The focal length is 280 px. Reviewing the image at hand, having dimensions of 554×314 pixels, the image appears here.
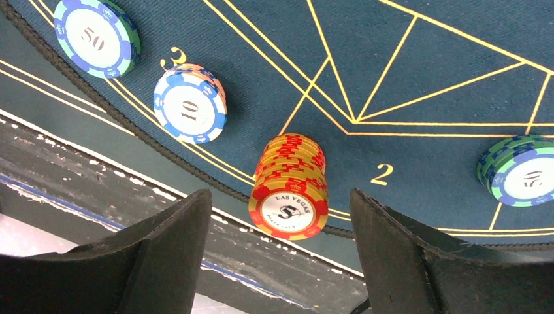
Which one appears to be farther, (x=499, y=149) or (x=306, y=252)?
(x=306, y=252)

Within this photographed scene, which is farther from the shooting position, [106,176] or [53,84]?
[106,176]

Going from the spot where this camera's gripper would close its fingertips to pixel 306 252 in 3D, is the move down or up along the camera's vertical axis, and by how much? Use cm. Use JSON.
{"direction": "down", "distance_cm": 5.2}

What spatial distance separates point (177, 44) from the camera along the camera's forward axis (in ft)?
0.500

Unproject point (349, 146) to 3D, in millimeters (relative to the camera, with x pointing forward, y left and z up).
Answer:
(173, -41, 9)

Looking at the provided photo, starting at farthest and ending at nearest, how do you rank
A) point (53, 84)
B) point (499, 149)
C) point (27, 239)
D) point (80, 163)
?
point (27, 239), point (80, 163), point (53, 84), point (499, 149)

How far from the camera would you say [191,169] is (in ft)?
0.658

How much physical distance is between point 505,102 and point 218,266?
0.247 m

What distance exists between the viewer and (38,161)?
22.1 cm

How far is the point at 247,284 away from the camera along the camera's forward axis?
271 millimetres

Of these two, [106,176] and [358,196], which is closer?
[358,196]

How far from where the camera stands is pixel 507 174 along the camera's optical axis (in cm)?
15.0

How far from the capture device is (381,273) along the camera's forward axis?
0.337 feet

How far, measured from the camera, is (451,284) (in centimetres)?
6.0

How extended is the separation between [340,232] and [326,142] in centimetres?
7.9

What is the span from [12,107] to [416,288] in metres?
0.265

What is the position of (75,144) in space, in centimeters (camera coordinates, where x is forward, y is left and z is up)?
(20.8, 15.3, 1.2)

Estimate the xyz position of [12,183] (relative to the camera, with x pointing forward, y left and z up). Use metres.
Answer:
(0.234, 0.226, -0.019)

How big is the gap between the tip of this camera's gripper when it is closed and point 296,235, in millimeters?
16

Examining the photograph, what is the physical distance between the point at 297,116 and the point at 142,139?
0.107 meters

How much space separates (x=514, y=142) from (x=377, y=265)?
0.361 feet

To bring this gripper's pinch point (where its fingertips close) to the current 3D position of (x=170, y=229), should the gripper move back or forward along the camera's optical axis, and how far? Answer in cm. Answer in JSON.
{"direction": "back", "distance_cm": 5.4}

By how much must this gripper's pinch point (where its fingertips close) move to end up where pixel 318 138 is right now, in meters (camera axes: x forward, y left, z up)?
(0.025, -0.024, 0.040)

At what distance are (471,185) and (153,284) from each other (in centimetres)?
18.4

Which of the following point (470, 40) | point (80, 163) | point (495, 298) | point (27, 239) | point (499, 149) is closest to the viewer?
point (495, 298)

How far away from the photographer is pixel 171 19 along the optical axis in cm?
14.6

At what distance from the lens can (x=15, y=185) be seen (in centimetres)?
23.5
